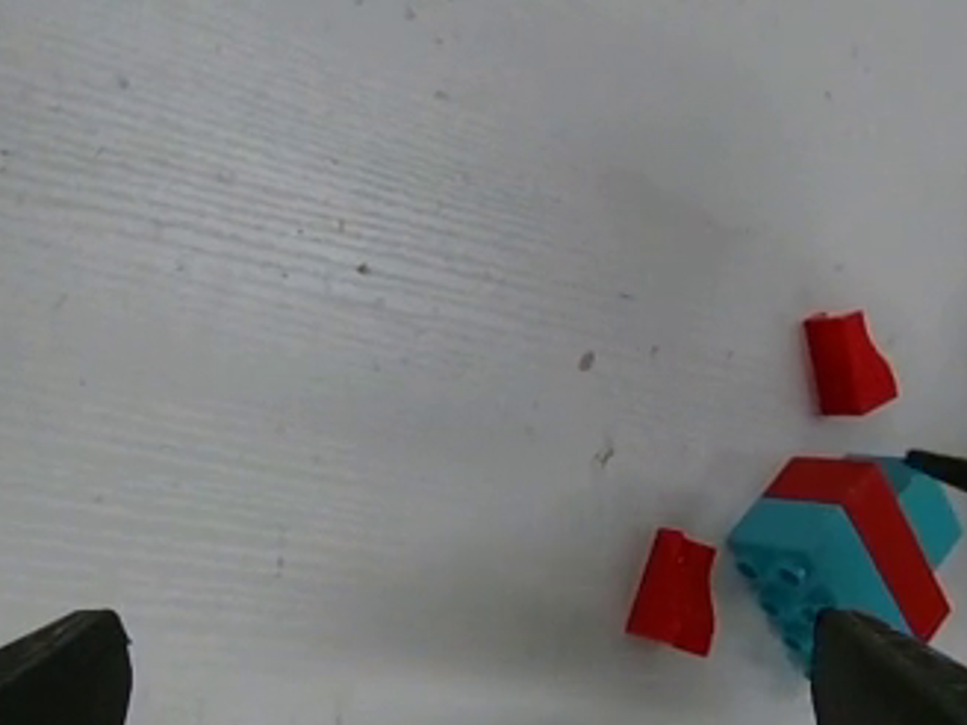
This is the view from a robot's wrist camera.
Is the red block seen at (670, 611) left or right of the robot hand?
right
Say the depth of the red block seen at (670, 611). Use cm. Digits only.
32.3
